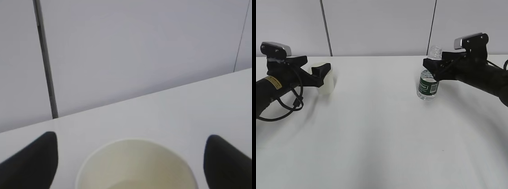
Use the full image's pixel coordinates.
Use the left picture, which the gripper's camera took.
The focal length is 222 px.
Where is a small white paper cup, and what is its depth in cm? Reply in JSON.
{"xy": [137, 173], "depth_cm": 17.9}
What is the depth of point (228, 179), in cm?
9.5
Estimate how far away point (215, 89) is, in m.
0.425
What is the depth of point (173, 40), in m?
0.395
